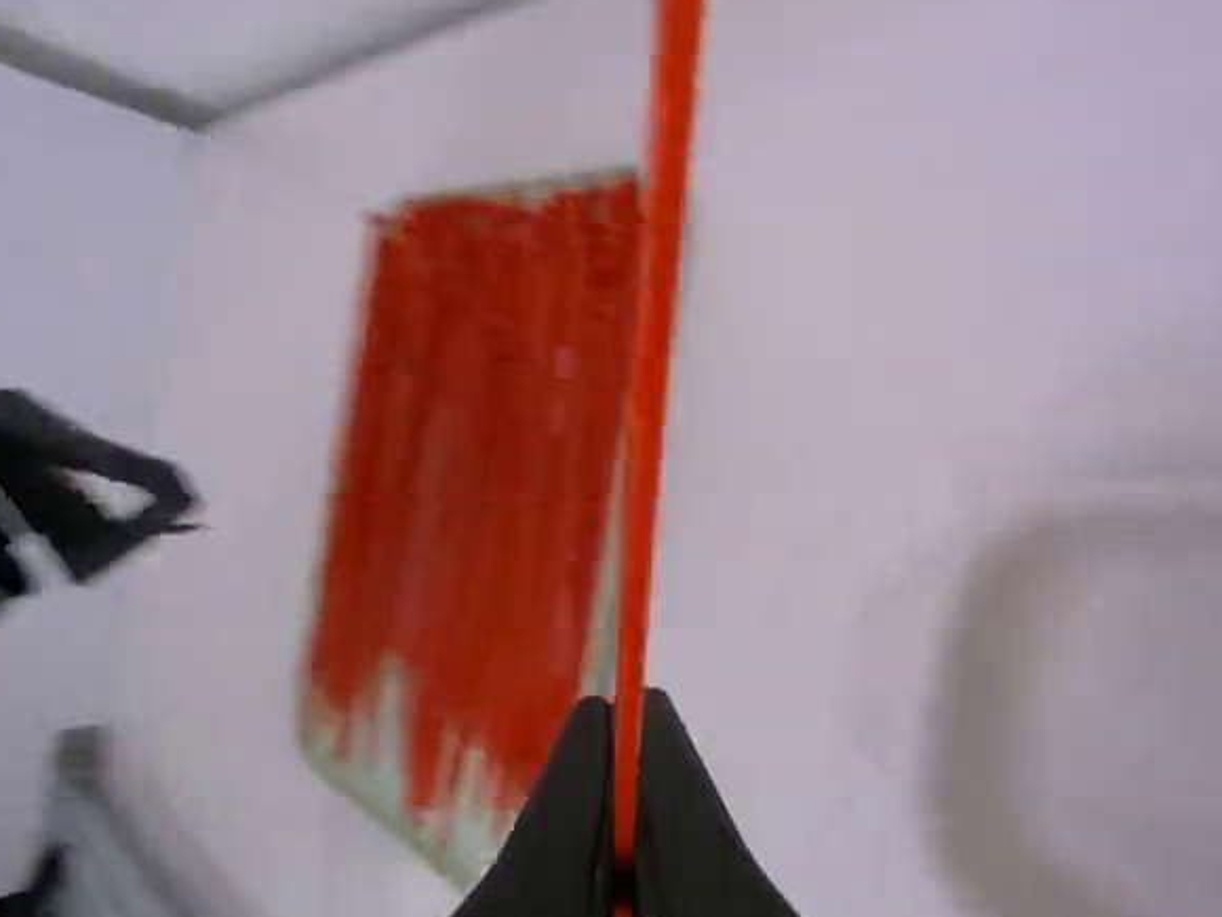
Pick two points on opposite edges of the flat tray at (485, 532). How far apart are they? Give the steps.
Actual size ≈ 38.3 cm
Opposite edges: (428, 859), (510, 185)
Size in pixels = √((510 − 428)² + (859 − 185)²) = 679 px
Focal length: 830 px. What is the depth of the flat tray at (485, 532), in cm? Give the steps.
Distance = focal length × actual size / size in pixels = 830 × 38.3 / 679 = 46.8 cm
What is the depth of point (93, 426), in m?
0.80
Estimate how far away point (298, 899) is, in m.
0.55
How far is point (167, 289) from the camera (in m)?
0.83
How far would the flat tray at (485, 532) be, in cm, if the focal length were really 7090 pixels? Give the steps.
Distance = focal length × actual size / size in pixels = 7090 × 38.3 / 679 = 399.9 cm
